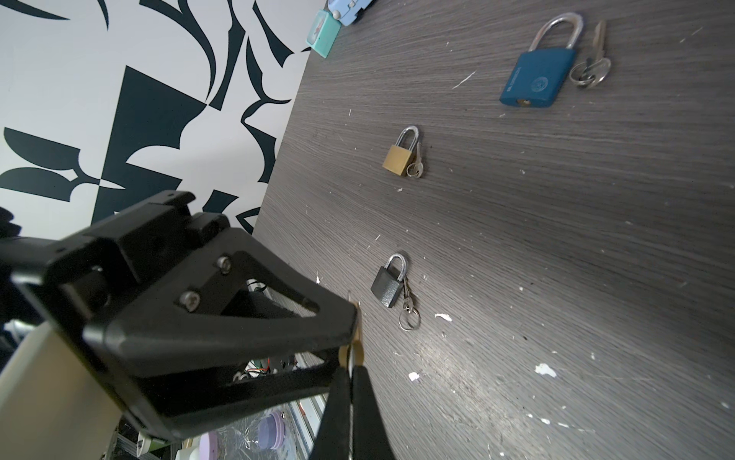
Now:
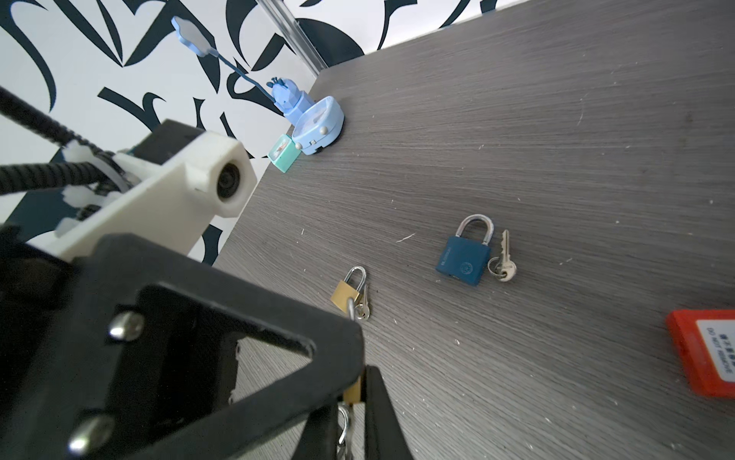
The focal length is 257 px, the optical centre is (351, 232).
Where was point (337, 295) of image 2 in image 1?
[389, 160]
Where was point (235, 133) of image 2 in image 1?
[272, 28]
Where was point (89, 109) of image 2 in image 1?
[135, 19]
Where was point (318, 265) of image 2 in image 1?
[368, 139]
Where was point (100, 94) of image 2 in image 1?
[140, 0]
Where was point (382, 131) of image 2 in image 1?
out of view
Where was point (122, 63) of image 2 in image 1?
out of view
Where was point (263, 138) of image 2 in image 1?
[299, 27]
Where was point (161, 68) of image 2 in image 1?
out of view
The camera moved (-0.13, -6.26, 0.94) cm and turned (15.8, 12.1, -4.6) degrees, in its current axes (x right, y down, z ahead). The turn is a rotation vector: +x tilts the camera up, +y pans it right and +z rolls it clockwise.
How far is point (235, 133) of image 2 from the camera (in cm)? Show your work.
In image 1: (272, 28)
Lens distortion: small, but non-square pixels can throw off triangulation
Estimated depth ~ 61.3 cm
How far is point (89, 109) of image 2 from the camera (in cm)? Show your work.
In image 1: (135, 19)
Lens distortion: small, but non-square pixels can throw off triangulation
Estimated depth ~ 44.7 cm
